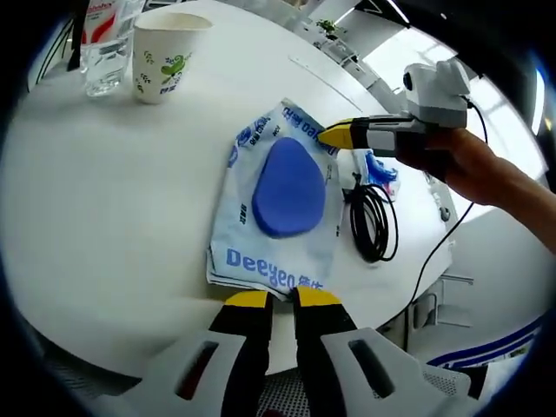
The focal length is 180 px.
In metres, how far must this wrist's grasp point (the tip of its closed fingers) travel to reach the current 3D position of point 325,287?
0.056

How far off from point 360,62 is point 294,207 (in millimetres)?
4089

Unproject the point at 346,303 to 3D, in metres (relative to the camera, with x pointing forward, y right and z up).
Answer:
(0.165, 0.065, -0.101)

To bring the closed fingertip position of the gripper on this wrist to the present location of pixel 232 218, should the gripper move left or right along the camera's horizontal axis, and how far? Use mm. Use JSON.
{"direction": "left", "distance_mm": 34}

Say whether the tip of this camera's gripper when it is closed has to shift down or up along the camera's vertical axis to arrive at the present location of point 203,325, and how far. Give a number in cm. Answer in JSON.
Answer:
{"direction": "down", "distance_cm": 2.5}

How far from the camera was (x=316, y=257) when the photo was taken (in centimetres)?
15.9

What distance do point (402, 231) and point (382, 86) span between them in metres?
1.548

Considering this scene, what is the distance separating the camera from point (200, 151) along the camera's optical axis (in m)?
0.135

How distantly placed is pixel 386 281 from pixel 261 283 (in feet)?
0.679

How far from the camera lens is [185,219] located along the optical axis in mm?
111

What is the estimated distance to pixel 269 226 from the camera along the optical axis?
0.137 metres

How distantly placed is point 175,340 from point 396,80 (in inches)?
159.55

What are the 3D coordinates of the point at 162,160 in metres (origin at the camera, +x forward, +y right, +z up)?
(0.113, -0.091, 0.035)

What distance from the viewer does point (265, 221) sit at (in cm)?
13.7

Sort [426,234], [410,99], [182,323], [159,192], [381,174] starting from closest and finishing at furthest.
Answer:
[182,323] → [159,192] → [410,99] → [381,174] → [426,234]

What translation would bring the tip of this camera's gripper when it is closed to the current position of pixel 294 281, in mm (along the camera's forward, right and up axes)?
(12, 11, -8)

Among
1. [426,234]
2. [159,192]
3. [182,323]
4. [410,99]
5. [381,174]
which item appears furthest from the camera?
[426,234]

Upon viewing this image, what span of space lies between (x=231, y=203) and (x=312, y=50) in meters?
0.851

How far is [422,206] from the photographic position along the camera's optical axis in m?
0.581

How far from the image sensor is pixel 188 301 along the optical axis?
92mm

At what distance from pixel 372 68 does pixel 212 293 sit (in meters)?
4.363

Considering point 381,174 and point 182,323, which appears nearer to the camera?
point 182,323

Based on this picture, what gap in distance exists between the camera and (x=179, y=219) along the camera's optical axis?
0.355ft

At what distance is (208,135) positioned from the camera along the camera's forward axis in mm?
145

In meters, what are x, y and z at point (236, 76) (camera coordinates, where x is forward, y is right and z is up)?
(0.203, -0.066, 0.183)

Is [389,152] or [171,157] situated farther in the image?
[389,152]

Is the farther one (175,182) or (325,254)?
(325,254)
